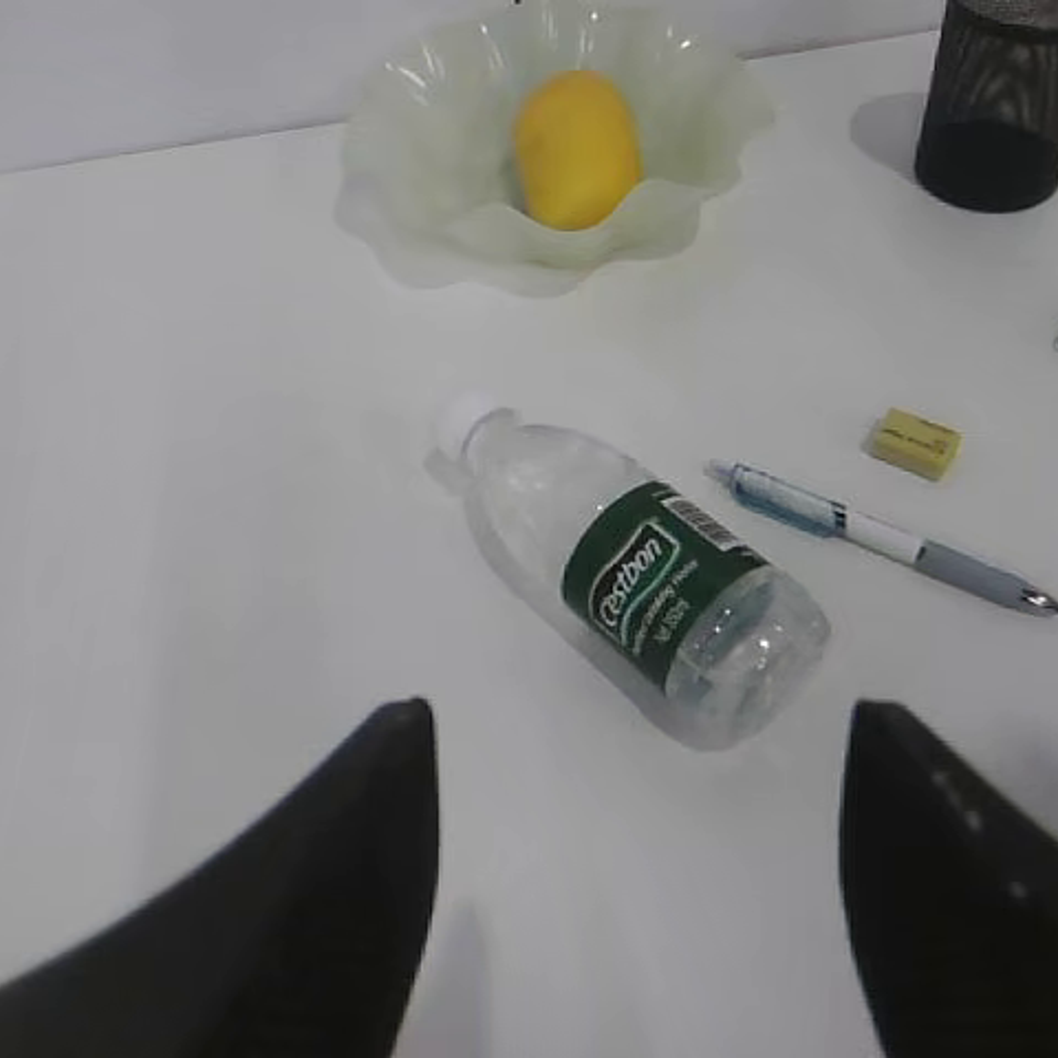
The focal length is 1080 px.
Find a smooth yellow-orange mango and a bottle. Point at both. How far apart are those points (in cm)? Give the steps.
Smooth yellow-orange mango: pixel (576, 131), depth ~ 53.8 cm
Bottle: pixel (728, 633), depth ~ 35.2 cm
Offset across the image ~ 23.1 cm
Depth offset = 53.8 - 35.2 = 18.6 cm
Straight-line distance = sqrt(offset across the image**2 + depth offset**2) = sqrt(23.1**2 + 18.6**2) = 29.7 cm
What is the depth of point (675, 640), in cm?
35.4
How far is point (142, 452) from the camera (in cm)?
48.0
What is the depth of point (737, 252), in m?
0.561
